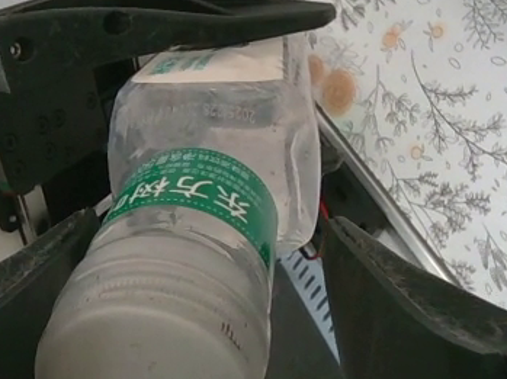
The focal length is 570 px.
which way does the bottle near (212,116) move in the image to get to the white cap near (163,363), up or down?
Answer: down
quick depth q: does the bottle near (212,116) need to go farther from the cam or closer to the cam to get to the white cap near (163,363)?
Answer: closer
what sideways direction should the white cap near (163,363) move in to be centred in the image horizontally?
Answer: right
